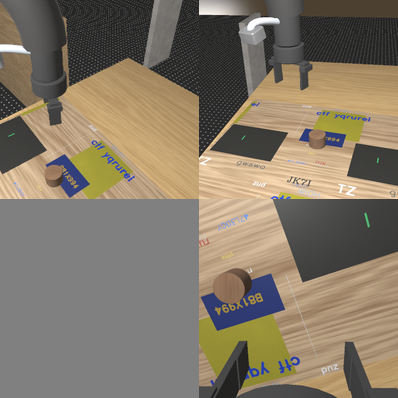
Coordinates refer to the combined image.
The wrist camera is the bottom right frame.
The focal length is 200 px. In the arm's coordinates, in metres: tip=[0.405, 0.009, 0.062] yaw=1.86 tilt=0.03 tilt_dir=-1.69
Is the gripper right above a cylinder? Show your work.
Cylinder: at (232, 285)
Going straight down, the gripper lands at: (303, 298)
Offset right in the picture: about -0.076 m
Offset up in the picture: about 0.024 m
Picture right, in the arm's axes = (cos(yaw), sin(yaw)) = (cos(1.86), sin(1.86)) = (-0.285, 0.958)
Picture up, in the arm's axes = (-sin(yaw), cos(yaw)) = (-0.958, -0.285)
Move = offset right * picture right + offset up * picture up = -0.076 * (-0.285, 0.958) + 0.024 * (-0.958, -0.285) = (-0.001, -0.080) m
Goal = tip + move = (0.405, 0.009) + (-0.001, -0.080) = (0.404, -0.071) m
Distance to move = sqrt((-0.001)^2 + (-0.080)^2) = 0.080 m
Lined up (within 0.02 m)? 0.080 >= 0.02, so no
